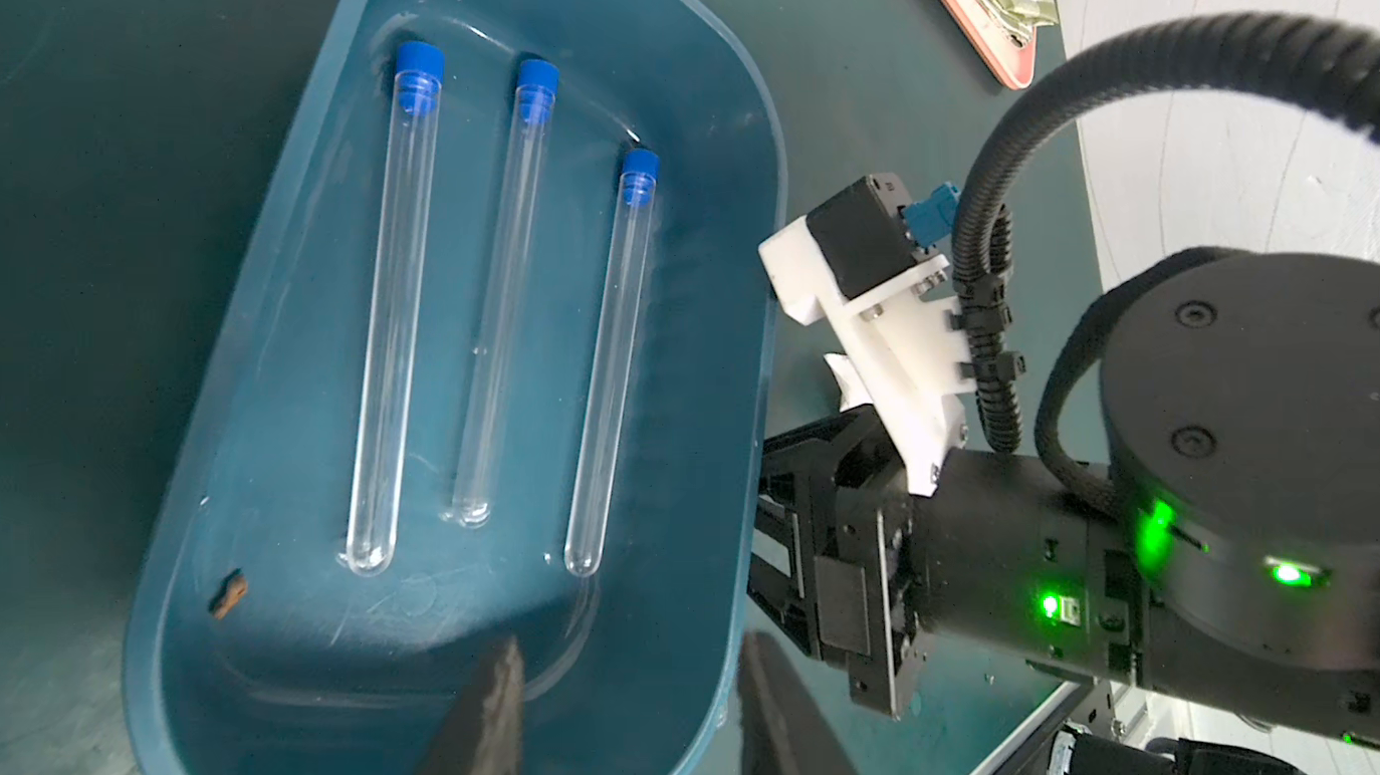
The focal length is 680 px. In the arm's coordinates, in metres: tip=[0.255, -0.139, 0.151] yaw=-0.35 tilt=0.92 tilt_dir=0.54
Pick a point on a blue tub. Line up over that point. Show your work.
Blue tub: at (321, 659)
Where the gripper would land: (338, 564)
Offset right in the picture ≈ -0.003 m
Offset up in the picture ≈ -0.024 m
Picture right, in the arm's axes = (cos(yaw), sin(yaw)) = (cos(-0.35), sin(-0.35)) = (0.939, -0.343)
Picture up, in the arm's axes = (-sin(yaw), cos(yaw)) = (0.343, 0.939)
Move = offset right × picture right + offset up × picture up = -0.003 × (0.939, -0.343) + (-0.024) × (0.343, 0.939) = (-0.011, -0.022) m
Target = tip + move = (0.255, -0.139) + (-0.011, -0.022) = (0.244, -0.161) m
Distance to move = √((-0.011)² + (-0.022)²) = 0.025 m
Lined up already (within 0.02 m)? 0.025 ≥ 0.02, so no
